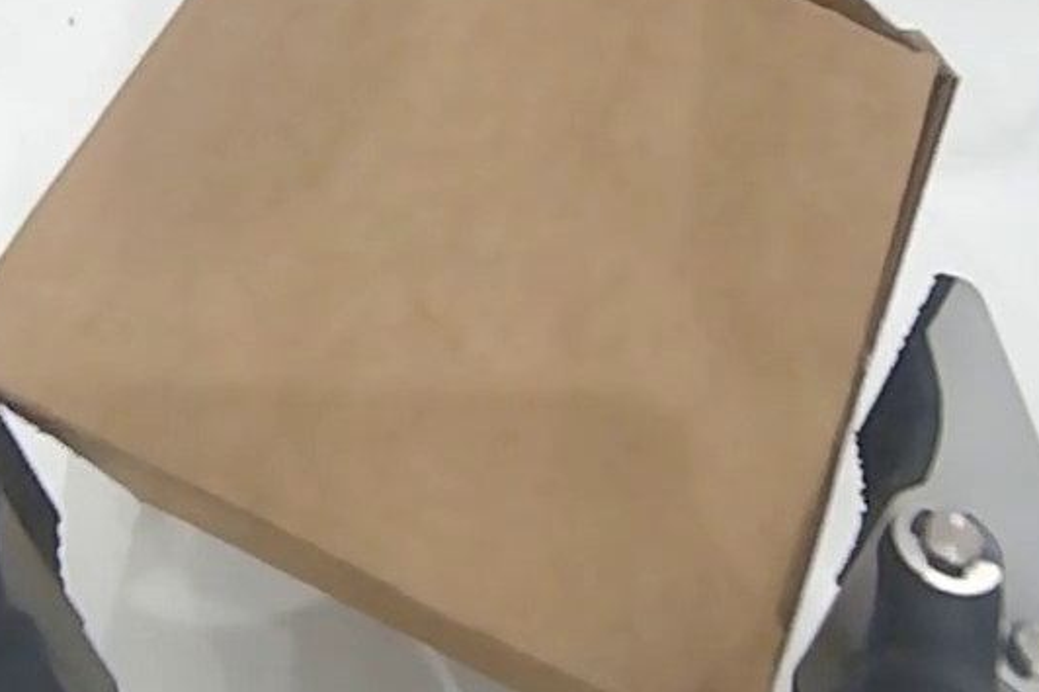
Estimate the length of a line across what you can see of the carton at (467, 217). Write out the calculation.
Physical size ≈ 8.1 cm
Endpoints: (166, 24), (837, 454)
Apparent size = √((837 - 166)² + (454 - 24)²) = 797 px
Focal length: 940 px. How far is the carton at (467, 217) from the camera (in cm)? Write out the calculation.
Distance = focal length · physical size / apparent size = 940 · 8.1 / 797 = 9.6 cm
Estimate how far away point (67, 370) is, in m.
0.084
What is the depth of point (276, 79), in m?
0.098
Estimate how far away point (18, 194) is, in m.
0.180
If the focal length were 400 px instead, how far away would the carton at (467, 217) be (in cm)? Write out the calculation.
Distance = focal length · physical size / apparent size = 400 · 8.1 / 797 = 4.1 cm
